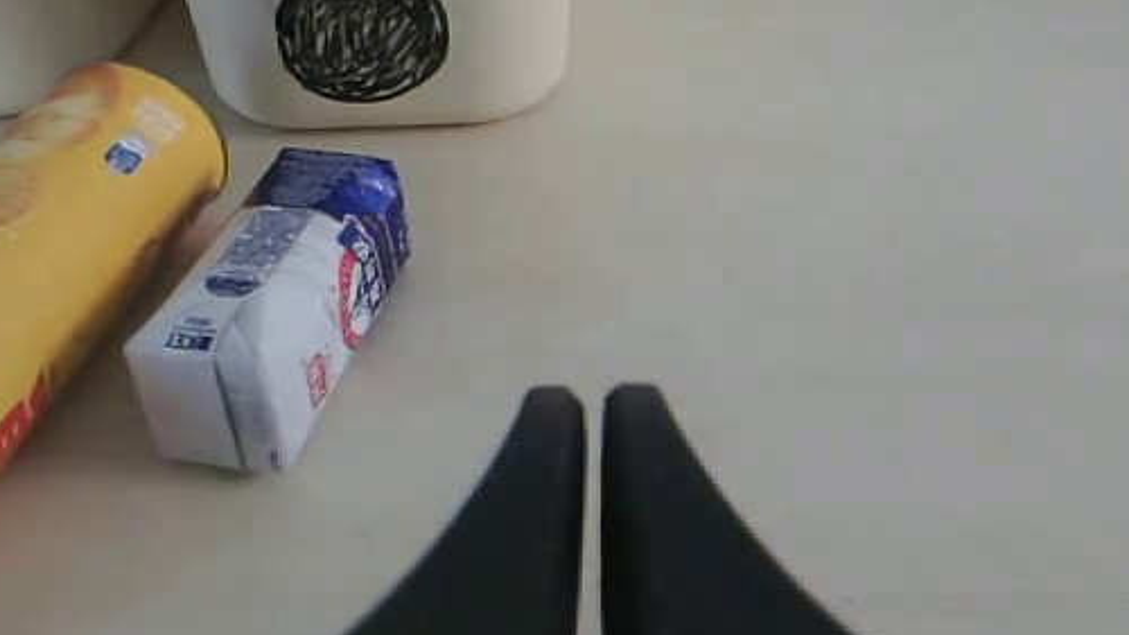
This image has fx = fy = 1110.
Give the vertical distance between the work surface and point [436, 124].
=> Approximately 0.0 centimeters
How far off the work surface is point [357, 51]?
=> Approximately 4.3 centimeters
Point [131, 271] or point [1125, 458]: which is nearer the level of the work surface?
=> Point [1125, 458]
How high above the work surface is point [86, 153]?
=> Approximately 6.2 centimeters
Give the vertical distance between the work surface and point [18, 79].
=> Approximately 2.1 centimeters
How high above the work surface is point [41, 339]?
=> Approximately 3.9 centimeters
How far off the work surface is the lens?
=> Approximately 26.9 centimeters
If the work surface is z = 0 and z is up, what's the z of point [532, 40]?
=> Approximately 3.8 centimeters
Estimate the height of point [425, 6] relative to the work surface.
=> Approximately 6.3 centimeters
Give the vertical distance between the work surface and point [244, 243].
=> Approximately 4.7 centimeters
